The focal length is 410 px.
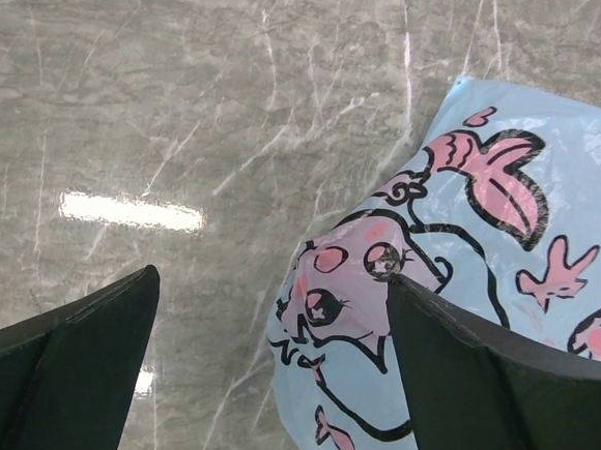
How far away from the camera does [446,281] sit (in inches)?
9.14

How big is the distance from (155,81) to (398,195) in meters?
0.205

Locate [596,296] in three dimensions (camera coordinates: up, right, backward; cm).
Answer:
(-4.5, 18.6, -25.8)

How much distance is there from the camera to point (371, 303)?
22.5 centimetres

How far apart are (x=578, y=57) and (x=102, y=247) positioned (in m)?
0.484

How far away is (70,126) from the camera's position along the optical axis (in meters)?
0.290

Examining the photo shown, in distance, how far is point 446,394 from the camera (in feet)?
0.312

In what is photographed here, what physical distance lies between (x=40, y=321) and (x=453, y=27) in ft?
1.346

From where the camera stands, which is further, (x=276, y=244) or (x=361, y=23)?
(x=361, y=23)

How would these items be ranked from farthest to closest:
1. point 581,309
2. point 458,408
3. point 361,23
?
point 361,23
point 581,309
point 458,408

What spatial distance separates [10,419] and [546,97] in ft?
0.964

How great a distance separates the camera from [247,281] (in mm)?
316

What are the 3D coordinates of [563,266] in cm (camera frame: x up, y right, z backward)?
(-2.4, 14.9, -23.3)

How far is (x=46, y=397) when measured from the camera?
0.080 meters

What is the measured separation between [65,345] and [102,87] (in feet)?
0.870

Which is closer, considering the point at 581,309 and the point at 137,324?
the point at 137,324

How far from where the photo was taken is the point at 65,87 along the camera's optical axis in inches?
11.45

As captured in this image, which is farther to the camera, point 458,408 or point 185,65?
point 185,65

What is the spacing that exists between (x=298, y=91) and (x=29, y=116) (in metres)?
0.203

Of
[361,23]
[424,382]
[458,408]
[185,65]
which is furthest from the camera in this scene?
[361,23]

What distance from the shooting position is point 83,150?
0.954ft

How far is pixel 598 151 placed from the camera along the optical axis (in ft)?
0.752

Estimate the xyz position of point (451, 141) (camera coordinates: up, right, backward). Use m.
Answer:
(0.049, 0.088, -0.240)
